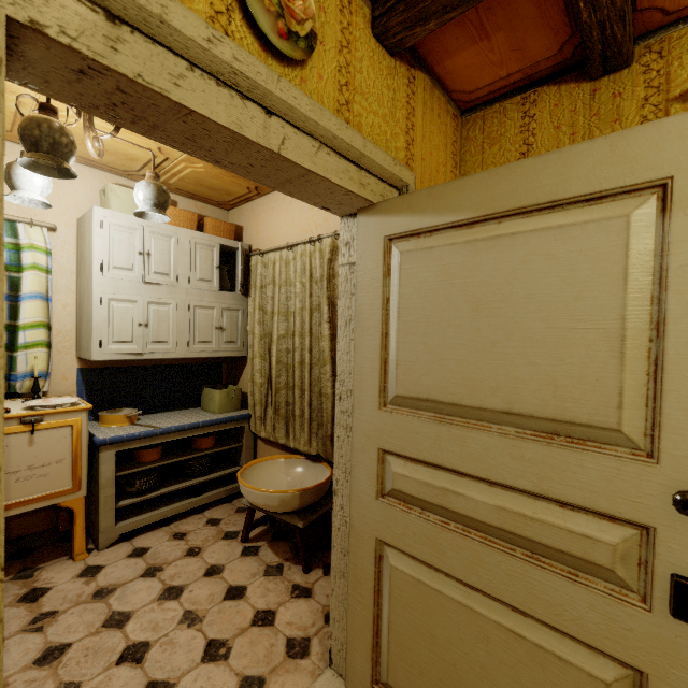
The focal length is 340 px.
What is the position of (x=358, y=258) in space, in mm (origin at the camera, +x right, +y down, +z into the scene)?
(61, -361, 1452)

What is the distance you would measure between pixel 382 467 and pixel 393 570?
1.27ft

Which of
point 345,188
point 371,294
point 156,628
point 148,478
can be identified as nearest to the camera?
point 345,188

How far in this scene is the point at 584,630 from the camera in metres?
0.93

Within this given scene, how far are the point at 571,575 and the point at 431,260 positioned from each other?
1.03 meters

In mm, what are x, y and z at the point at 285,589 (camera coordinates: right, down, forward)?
(-363, 1523, 2133)

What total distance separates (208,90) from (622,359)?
1248 mm

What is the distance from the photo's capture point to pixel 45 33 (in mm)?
630

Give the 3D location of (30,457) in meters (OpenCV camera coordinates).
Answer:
(-1.96, 0.71, 2.15)

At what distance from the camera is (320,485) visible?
2.36 meters

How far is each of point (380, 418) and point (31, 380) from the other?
9.00 ft

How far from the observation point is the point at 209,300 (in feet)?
10.3

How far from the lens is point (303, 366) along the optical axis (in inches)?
112

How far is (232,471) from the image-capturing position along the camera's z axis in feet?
10.7

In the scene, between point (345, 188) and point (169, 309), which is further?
point (169, 309)

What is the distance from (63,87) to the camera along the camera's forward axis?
0.77m

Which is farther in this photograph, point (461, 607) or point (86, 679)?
point (86, 679)

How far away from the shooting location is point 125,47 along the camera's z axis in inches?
28.5

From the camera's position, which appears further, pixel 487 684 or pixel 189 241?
pixel 189 241

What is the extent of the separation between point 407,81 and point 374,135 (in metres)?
0.43

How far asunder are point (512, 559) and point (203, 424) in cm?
257

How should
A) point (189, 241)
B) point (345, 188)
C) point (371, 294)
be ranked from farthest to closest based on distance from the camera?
point (189, 241) → point (371, 294) → point (345, 188)

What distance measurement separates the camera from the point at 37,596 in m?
2.03
